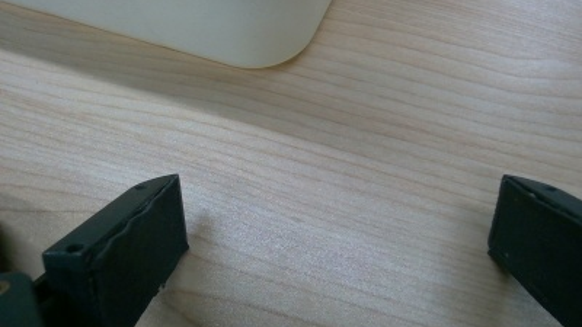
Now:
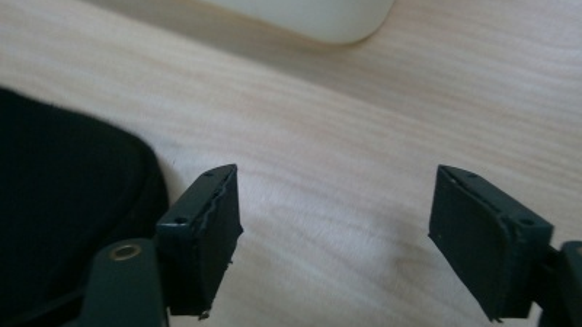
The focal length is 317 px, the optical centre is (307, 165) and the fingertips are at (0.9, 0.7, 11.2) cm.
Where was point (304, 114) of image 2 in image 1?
[214, 158]
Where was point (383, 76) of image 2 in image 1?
[314, 103]
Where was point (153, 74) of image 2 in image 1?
[24, 119]
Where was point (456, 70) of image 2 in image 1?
[403, 91]
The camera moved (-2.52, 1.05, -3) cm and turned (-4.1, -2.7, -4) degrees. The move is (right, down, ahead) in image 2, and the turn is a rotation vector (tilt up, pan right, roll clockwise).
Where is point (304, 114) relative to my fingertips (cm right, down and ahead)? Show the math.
Match in image 1: (214, 158)
Lens distortion: small
Corrected for the turn = (214, 158) rotated by (4.1, 2.7, 4) degrees = (231, 130)
Parallax in x = 231 - 304 = -73 px
Pixels from centre = 231 - 307 = -76 px
Depth = (focal length * move right - pixels from centre * move ahead) / parallax = (317 * (-2.52) - (-76) * (-3)) / (-73) = (-798.84 - 228) / (-73) = -1026.84 / (-73) = 14.1 cm
Right of the camera = (x - centre x) * depth / focal length = (304 - 307) * 14.1 / 317 = -0.1 cm
Down from the camera = (y - centre y) * depth / focal length = (114 - 165) * 14.1 / 317 = -2.3 cm
From the fingertips = (right, down, depth) - fingertips = (-0.1, -2.3, 14.1) - (0.9, 0.7, 11.2) = (-1.0, -3.0, 2.9) cm
Would closing now pinch that exact spot? no
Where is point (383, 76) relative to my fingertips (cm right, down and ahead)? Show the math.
Match in image 1: (314, 103)
Lens distortion: small
Corrected for the turn = (314, 103) rotated by (4.1, 2.7, 4) degrees = (334, 80)
Parallax in x = 334 - 383 = -49 px
Pixels from centre = 334 - 307 = 27 px
Depth = (focal length * move right - pixels from centre * move ahead) / parallax = (317 * (-2.52) - 27 * (-3)) / (-49) = (-798.84 - (-81)) / (-49) = -717.84 / (-49) = 14.6 cm
Right of the camera = (x - centre x) * depth / focal length = (383 - 307) * 14.6 / 317 = 3.5 cm
Down from the camera = (y - centre y) * depth / focal length = (76 - 165) * 14.6 / 317 = -4.1 cm
From the fingertips = (right, down, depth) - fingertips = (3.5, -4.1, 14.6) - (0.9, 0.7, 11.2) = (2.6, -4.8, 3.4) cm
Would closing now pinch that exact spot? no
